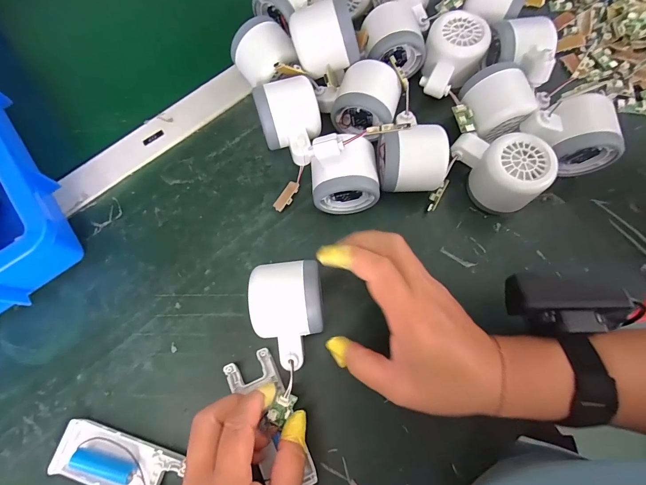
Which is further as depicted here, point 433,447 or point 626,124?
point 626,124

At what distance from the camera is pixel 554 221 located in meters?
0.32

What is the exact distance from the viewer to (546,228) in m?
0.31

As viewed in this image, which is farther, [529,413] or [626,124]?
[626,124]

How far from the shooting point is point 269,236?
322 millimetres

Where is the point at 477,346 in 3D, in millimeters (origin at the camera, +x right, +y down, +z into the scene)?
(102, 69, 221)

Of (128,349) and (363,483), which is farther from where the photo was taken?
(128,349)

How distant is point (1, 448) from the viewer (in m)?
0.27

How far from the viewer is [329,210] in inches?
12.56

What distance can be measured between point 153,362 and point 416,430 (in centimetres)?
23.0

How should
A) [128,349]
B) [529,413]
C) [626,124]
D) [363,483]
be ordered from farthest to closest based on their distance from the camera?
[626,124], [128,349], [363,483], [529,413]

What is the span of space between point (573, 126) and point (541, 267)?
0.409ft

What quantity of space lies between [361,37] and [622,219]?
304 millimetres

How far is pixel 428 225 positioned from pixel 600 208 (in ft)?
0.54

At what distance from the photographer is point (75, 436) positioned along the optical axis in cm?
26.8

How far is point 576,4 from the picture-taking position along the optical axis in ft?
1.25

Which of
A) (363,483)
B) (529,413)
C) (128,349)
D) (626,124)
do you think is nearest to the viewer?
(529,413)

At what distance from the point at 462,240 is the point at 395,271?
0.415 ft

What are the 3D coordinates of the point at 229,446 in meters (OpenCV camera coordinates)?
(-0.058, 0.127, 0.209)

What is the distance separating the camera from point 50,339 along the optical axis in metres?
0.30

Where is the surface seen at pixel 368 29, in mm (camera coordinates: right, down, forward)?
(46, -212, 334)

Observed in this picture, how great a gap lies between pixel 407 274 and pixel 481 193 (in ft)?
0.45

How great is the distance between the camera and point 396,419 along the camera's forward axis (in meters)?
0.28
